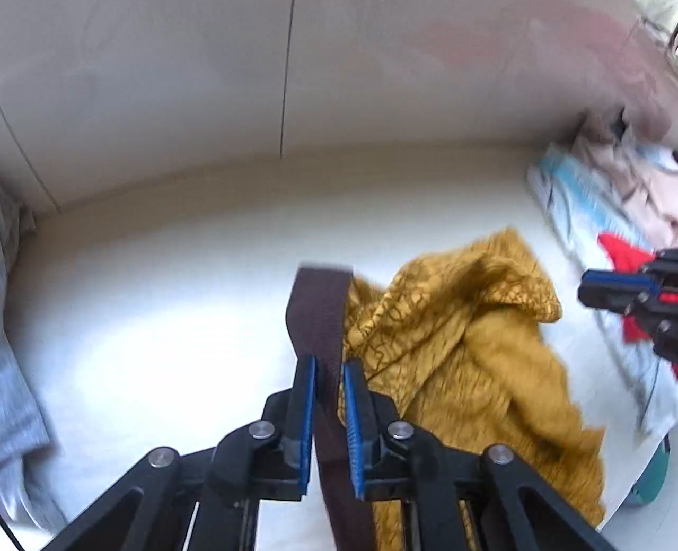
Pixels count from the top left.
Give me the range from the camera to the surface at (336, 80). Measure in cm.
=> 19.5
From the camera's viewpoint, is the white table at (153, 318) closer in than the dark brown waistband at (320, 318)?
=> no
What distance is there between the white table at (153, 318) and the dark brown waistband at (320, 318)? Measure in cm.
=> 10.7
Measured from the camera, is the surface at (265, 67) farther than the surface at (155, 160)?
=> no
How far do you reckon the surface at (215, 284) is from the surface at (368, 273)? Measure in cm.
=> 9.3
